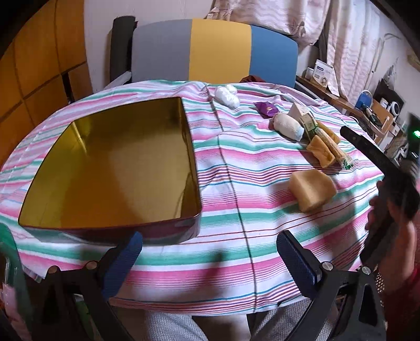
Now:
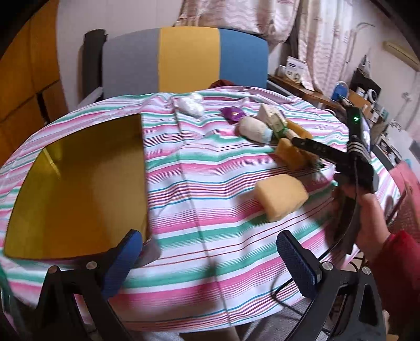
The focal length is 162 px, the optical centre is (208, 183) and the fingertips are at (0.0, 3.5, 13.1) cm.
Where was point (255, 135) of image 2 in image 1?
[289, 131]
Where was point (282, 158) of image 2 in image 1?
[314, 155]
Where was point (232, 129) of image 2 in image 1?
[266, 123]
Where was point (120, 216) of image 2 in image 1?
[152, 193]
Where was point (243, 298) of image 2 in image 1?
[273, 283]
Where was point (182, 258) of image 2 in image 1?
[221, 238]
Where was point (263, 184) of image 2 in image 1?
[298, 176]
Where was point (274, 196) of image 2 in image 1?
[307, 188]
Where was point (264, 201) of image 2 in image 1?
[297, 192]
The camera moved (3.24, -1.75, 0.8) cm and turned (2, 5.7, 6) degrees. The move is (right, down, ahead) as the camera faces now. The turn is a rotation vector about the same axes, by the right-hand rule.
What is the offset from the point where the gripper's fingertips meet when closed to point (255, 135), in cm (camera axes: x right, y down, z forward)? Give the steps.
Match in image 1: (289, 131)
Lens distortion: too large to triangulate
Depth ≈ 31.7 cm
Right of the camera ≈ 9.9 cm
Down from the camera ≈ -10.0 cm
Offset = (right, down, depth) − fingertips = (9.9, -10.0, 31.7) − (0.0, 3.5, 13.1) = (9.9, -13.5, 18.6) cm
Between the fingers? no
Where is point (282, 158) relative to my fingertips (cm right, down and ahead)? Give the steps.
Match in image 1: (314, 155)
Lens distortion: too large to triangulate
Depth ≈ 29.4 cm
Right of the camera ≈ 14.6 cm
Down from the camera ≈ -4.9 cm
Offset = (right, down, depth) − fingertips = (14.6, -4.9, 29.4) − (0.0, 3.5, 13.1) = (14.6, -8.4, 16.3) cm
Between the fingers? no
